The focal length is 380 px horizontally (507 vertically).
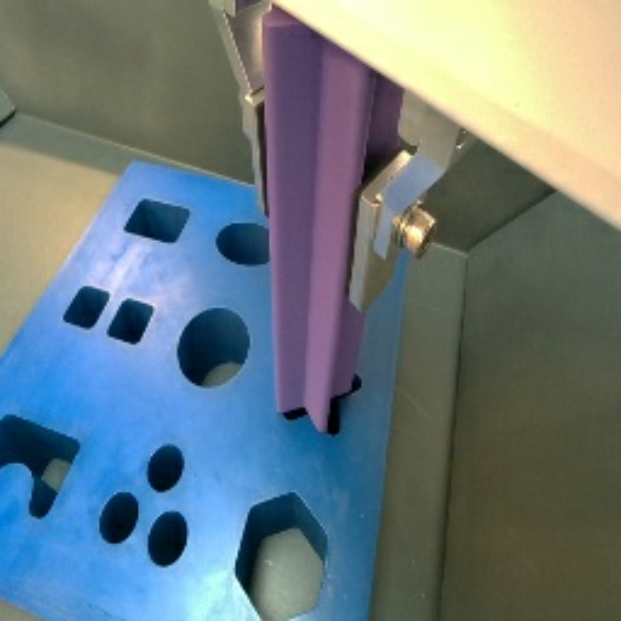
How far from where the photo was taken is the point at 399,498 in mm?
237

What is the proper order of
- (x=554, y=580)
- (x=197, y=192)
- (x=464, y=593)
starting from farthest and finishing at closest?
(x=197, y=192)
(x=464, y=593)
(x=554, y=580)

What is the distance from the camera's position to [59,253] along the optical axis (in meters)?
0.334

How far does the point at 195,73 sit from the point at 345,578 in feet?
1.081

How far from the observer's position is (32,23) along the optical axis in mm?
373

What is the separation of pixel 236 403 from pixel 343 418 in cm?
6.0

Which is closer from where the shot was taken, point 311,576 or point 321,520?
point 321,520

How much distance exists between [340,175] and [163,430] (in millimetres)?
148

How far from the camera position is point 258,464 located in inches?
7.73

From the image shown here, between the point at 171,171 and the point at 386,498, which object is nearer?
the point at 386,498

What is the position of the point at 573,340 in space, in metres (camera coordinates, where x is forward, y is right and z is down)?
(0.214, 0.155, 0.013)

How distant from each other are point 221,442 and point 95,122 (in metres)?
0.343

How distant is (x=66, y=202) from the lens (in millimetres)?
366

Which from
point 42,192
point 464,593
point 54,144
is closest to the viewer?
point 464,593

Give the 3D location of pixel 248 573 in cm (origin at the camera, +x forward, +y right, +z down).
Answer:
(20.7, -3.0, 10.9)

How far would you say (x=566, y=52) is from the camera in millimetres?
61

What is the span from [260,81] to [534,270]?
22.4 cm

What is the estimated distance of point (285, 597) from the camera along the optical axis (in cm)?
21.2

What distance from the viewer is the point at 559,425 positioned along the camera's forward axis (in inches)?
7.85

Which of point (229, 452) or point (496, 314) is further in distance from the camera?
point (496, 314)

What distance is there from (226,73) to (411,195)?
286 millimetres

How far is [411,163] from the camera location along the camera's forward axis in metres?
0.100

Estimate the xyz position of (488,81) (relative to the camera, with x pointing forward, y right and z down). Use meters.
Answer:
(0.066, 0.033, -0.030)
